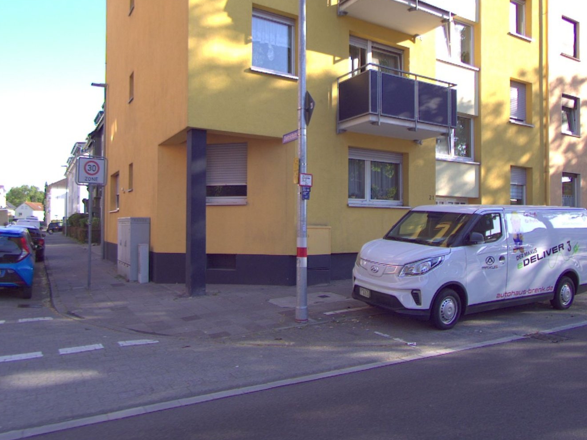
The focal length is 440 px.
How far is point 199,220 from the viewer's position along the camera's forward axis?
29.6 ft

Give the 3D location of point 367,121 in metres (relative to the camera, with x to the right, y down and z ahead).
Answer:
(1.67, -2.15, 9.97)

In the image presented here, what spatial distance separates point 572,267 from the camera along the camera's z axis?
8.57 m

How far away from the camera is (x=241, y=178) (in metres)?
10.6

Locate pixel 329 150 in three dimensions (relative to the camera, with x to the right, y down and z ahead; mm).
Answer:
(880, -1630, 10687)

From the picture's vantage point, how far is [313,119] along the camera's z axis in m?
10.4

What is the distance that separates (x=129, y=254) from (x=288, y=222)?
4.39 m

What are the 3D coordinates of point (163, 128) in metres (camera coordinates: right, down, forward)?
(-3.06, -2.05, 10.15)

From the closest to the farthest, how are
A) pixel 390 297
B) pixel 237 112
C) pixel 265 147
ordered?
pixel 390 297 < pixel 237 112 < pixel 265 147

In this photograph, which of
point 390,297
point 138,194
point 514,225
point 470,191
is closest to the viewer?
point 390,297

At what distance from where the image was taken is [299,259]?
7039 millimetres

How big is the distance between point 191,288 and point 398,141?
6713mm

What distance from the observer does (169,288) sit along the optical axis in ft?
32.7

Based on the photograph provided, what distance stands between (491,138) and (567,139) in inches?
186

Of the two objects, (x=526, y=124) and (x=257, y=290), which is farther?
(x=526, y=124)

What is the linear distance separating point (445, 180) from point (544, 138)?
513 centimetres

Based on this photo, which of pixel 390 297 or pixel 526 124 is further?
pixel 526 124

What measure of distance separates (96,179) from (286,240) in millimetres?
4776

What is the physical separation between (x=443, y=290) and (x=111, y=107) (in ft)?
48.3

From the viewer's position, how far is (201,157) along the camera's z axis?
358 inches

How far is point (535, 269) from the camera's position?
7917 mm

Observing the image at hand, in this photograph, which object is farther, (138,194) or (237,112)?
(138,194)

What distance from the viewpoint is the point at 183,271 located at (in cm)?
898
